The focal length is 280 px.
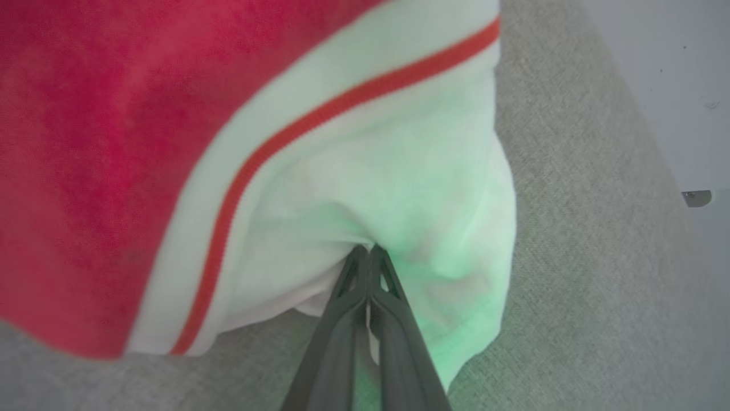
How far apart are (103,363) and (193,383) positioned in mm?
25

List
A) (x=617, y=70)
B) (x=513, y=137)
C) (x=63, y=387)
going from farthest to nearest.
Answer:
(x=617, y=70) > (x=513, y=137) > (x=63, y=387)

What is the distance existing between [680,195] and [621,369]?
105 millimetres

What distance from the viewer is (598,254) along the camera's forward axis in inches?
4.93

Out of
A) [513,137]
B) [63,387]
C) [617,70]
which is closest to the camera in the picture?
[63,387]

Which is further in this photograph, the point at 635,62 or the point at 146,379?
the point at 635,62

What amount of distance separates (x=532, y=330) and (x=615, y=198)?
0.08 metres

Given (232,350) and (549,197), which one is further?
(549,197)

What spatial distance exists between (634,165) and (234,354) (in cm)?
19.7

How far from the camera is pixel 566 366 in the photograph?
4.67 inches

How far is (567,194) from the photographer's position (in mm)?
120

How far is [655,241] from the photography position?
140 millimetres

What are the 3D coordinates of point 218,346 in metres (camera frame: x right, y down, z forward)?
(-0.044, 0.036, 0.083)

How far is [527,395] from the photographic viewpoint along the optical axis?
11.3 cm

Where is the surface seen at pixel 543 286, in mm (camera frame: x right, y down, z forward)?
(73, 25, 114)

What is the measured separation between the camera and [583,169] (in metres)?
0.12

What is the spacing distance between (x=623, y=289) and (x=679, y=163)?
92mm

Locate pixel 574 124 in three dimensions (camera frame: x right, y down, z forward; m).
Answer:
(0.093, -0.046, 0.123)

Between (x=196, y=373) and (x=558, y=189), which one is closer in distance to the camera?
(x=196, y=373)

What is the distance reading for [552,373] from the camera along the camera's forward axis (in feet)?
0.38

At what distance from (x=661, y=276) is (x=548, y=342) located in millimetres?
86

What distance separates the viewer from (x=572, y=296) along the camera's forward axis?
11.9cm

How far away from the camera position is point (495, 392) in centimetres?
10.8
